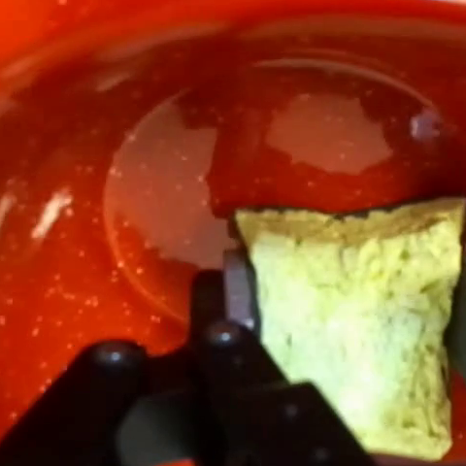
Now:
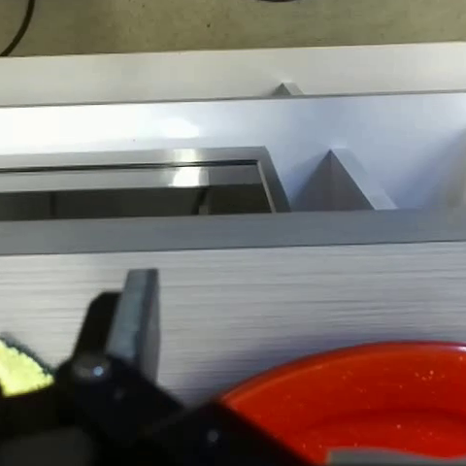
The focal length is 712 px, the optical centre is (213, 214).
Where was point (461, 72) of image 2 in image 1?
out of view
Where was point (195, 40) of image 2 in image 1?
out of view
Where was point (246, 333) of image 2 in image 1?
out of view
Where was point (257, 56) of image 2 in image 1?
out of view
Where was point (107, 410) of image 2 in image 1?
on the gripper
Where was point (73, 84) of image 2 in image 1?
out of view
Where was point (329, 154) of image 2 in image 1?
out of view
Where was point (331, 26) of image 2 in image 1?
out of view
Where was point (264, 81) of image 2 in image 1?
out of view
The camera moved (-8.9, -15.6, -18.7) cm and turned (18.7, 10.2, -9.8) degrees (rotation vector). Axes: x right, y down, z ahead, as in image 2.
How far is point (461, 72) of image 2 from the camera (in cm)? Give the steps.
In image 1: out of view, so can't triangulate
Estimated depth: about 105.7 cm
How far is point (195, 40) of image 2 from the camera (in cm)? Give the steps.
In image 1: out of view, so can't triangulate
Estimated depth: about 115.4 cm
